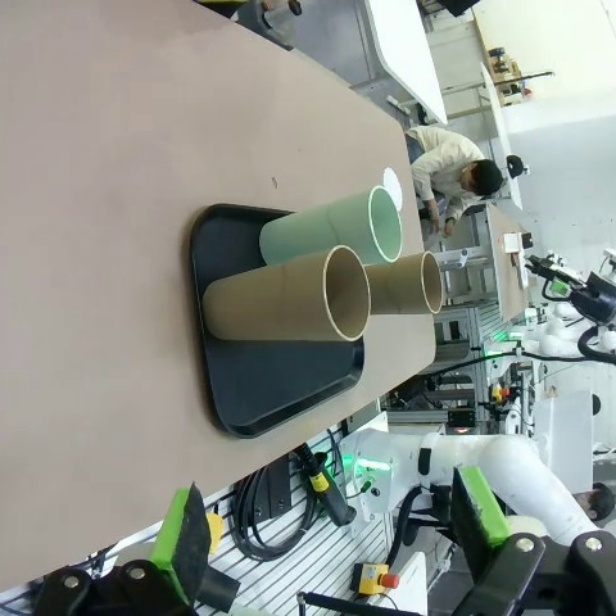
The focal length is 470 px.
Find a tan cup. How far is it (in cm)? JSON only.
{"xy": [311, 295], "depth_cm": 38.7}
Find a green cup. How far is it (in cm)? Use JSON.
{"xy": [362, 221], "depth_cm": 47.8}
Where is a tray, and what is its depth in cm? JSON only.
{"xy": [262, 384], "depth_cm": 54.9}
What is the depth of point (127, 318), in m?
0.400
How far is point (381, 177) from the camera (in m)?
0.923
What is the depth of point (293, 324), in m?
0.408
